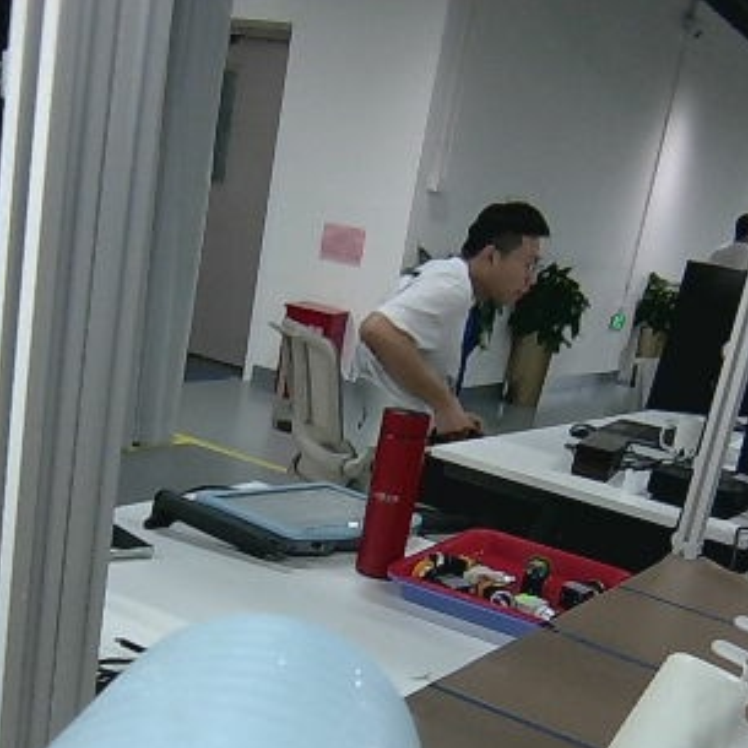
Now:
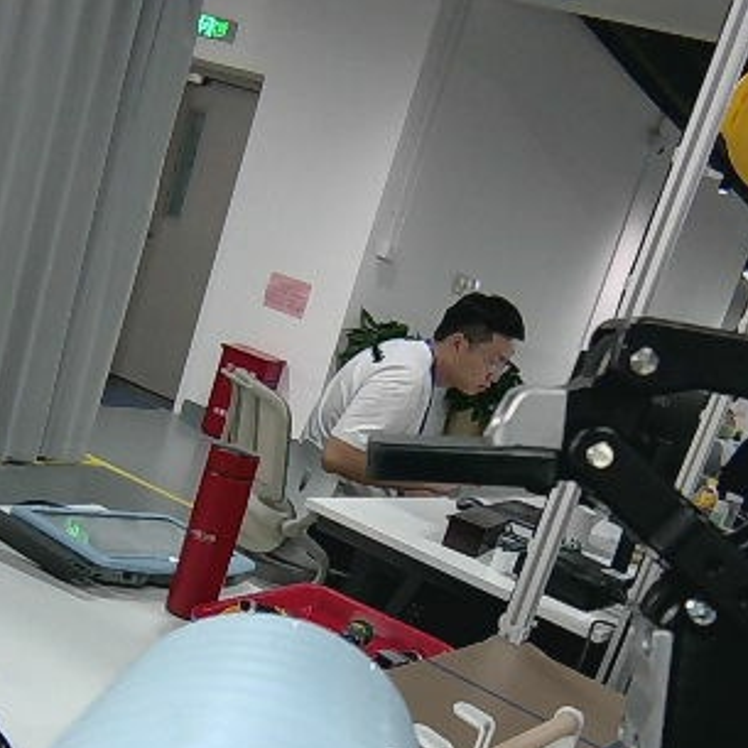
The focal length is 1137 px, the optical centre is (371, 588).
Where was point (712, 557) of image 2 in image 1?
moved
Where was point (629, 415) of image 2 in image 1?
moved
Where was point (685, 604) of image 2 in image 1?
moved
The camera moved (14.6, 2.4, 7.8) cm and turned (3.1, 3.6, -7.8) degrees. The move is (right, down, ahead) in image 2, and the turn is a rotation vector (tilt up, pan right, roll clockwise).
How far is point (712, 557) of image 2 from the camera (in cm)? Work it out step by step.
Match in image 1: it moved, so can't triangulate
Depth: about 22.3 cm
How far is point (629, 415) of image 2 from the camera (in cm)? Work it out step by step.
Match in image 1: it moved, so can't triangulate
Depth: about 22.2 cm
